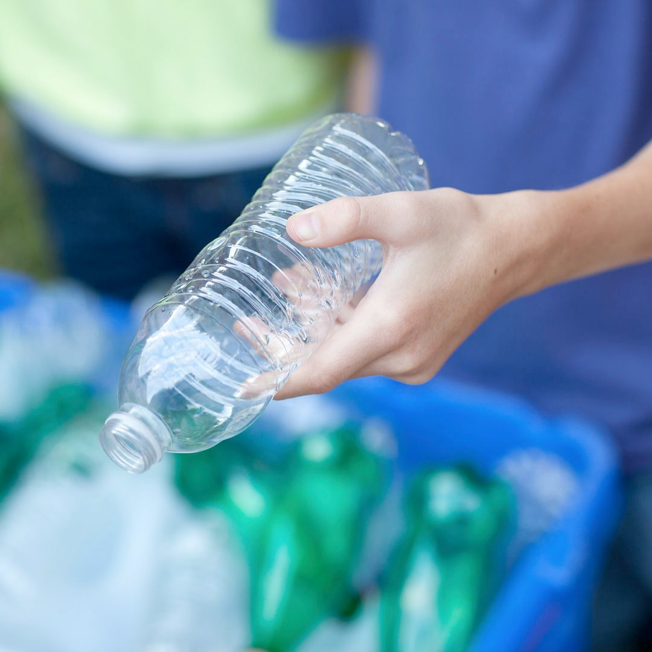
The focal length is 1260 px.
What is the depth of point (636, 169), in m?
0.58
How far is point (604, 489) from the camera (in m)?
0.76
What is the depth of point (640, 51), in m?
0.69
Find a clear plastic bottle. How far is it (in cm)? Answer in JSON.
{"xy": [253, 299], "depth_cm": 52.8}
